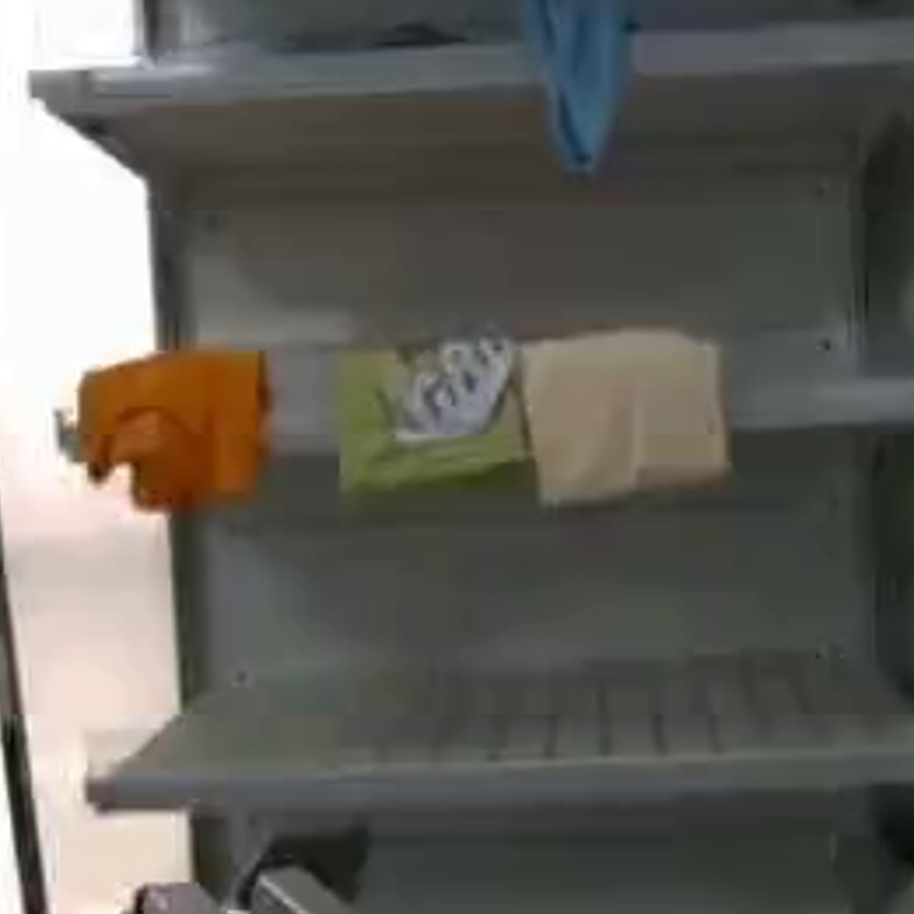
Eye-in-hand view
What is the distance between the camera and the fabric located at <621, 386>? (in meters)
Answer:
~1.127 m
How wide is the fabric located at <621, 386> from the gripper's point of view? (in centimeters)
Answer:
~18.3 cm
